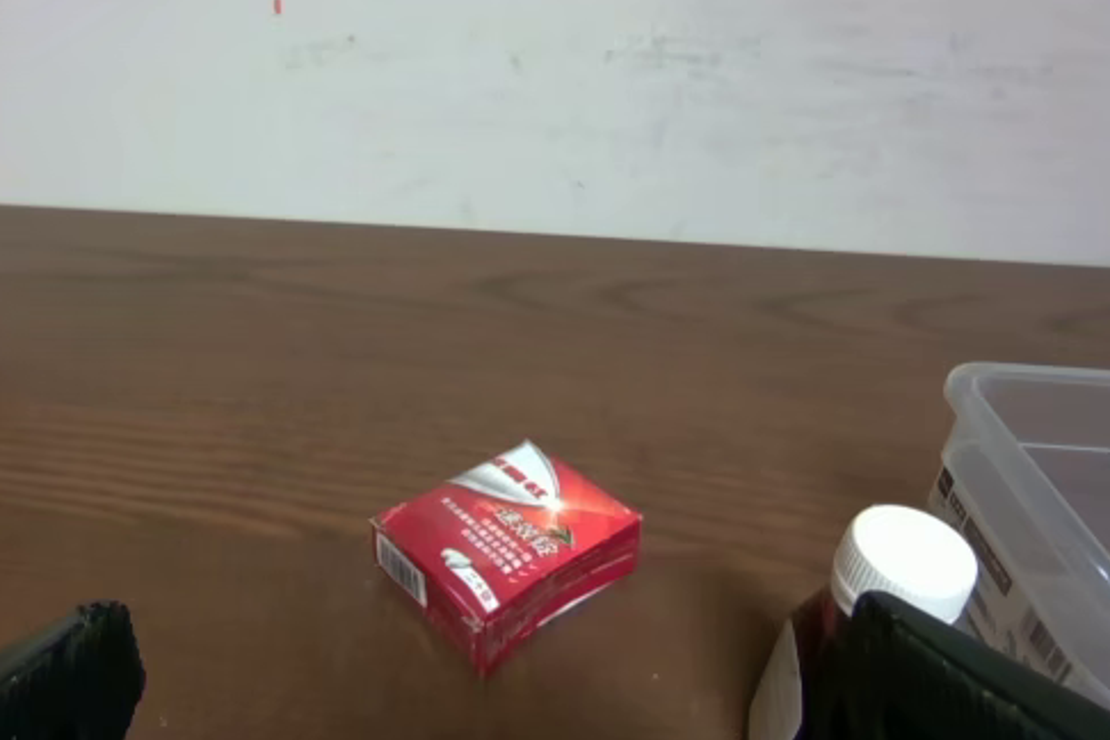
Question: Quick one: is the small red box under 10 cm wide? Answer yes or no.
Answer: yes

Question: Tell me the distance between the small red box located at x=505, y=551 and the white cap located at x=910, y=558. No need to be exact. Use a full sentence.
Answer: distance from the small red box to the white cap is roughly 14 cm

